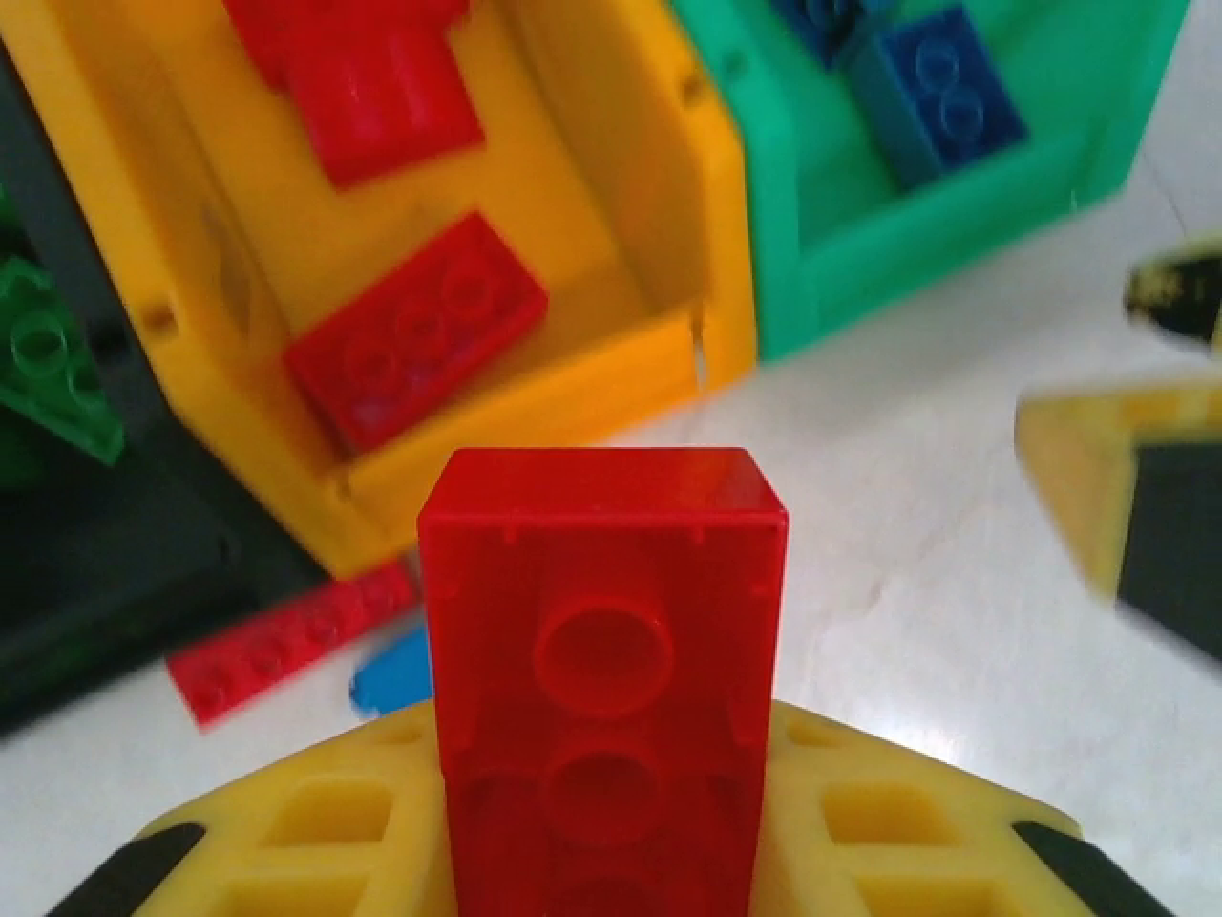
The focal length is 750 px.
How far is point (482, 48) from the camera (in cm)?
22.6
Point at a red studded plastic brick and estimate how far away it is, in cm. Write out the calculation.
Pixel: (604, 581)
Opposite edges: (434, 682), (770, 682)
Size in pixels = 770 - 434 = 336 px
True size ≈ 2.8 cm
Depth = focal length * true size / size in pixels = 750 * 2.8 / 336 = 6.2 cm
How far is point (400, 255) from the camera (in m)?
0.218
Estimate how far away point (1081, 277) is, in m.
0.242
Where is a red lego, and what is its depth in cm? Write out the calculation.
Pixel: (231, 667)
Opposite edges: (181, 695), (404, 569)
Size in pixels = sqrt((404 - 181)^2 + (695 - 569)^2) = 256 px
True size ≈ 6.4 cm
Depth = focal length * true size / size in pixels = 750 * 6.4 / 256 = 18.8 cm
